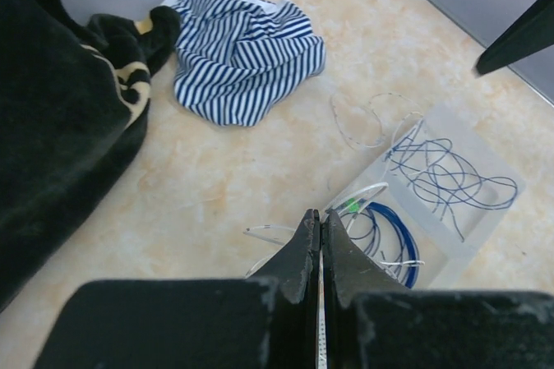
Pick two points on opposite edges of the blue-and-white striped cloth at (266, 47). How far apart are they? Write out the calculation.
Real span ≈ 20.9 cm
Edge pixels: (178, 57), (323, 41)
Apparent span = √((323 − 178)² + (57 − 41)²) = 146 px
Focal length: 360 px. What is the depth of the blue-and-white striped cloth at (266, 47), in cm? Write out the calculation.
Depth = focal length × real span ÷ apparent span = 360 × 20.9 ÷ 146 = 51.5 cm
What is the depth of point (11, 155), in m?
0.274
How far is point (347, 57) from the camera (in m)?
0.582
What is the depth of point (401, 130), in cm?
55.2
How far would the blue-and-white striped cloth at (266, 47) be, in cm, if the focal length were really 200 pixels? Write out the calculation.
Depth = focal length × real span ÷ apparent span = 200 × 20.9 ÷ 146 = 28.6 cm
